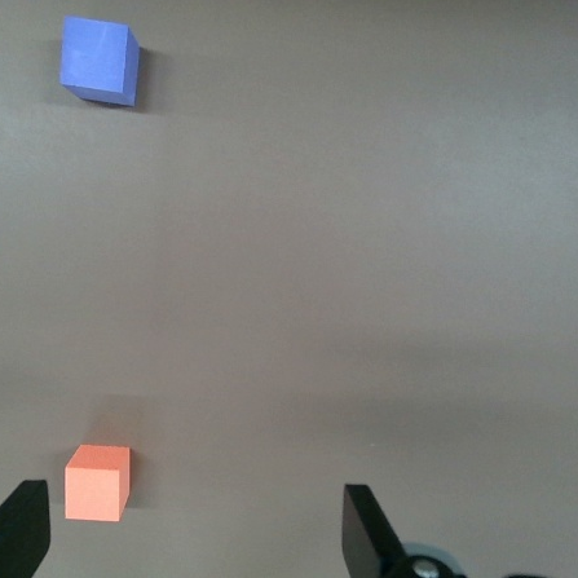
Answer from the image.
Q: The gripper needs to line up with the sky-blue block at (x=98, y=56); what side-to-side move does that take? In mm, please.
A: 112 left
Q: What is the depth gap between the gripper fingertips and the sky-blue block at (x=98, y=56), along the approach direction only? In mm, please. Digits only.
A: 335
